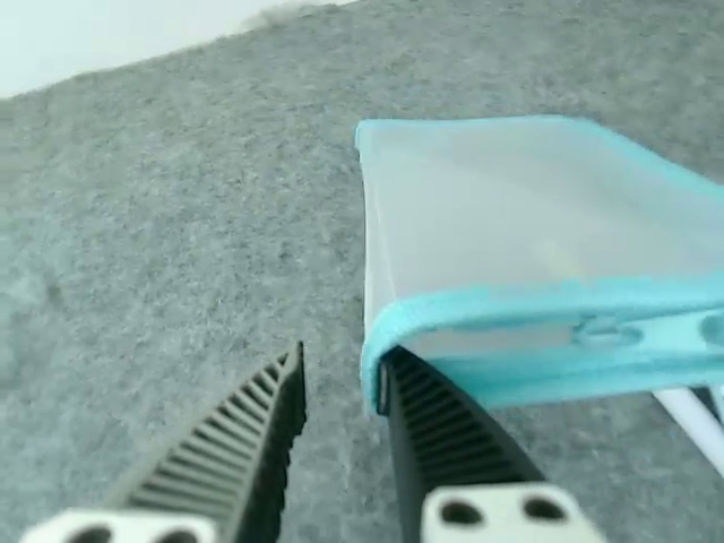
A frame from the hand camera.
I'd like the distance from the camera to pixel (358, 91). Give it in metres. 0.303 m
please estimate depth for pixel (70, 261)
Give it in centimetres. 27.9 cm
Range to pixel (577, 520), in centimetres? 7.0 cm
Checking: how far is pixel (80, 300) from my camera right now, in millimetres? 266 mm
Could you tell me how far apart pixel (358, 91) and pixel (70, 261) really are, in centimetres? 18.8 cm
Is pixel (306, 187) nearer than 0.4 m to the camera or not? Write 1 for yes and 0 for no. 1
